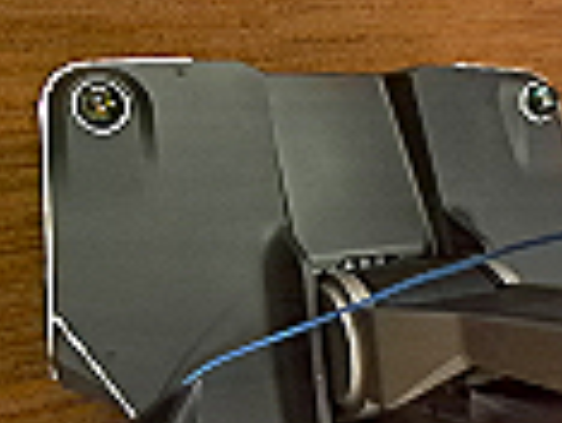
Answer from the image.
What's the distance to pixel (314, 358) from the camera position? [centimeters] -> ~36.9 centimeters.
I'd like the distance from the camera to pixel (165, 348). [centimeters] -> ~37.9 centimeters.
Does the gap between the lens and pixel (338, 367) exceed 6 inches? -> Yes.
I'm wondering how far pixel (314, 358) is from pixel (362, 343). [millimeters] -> ~51 millimeters.
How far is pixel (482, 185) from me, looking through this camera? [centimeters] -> ~53.0 centimeters.
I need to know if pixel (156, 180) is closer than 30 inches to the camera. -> Yes.
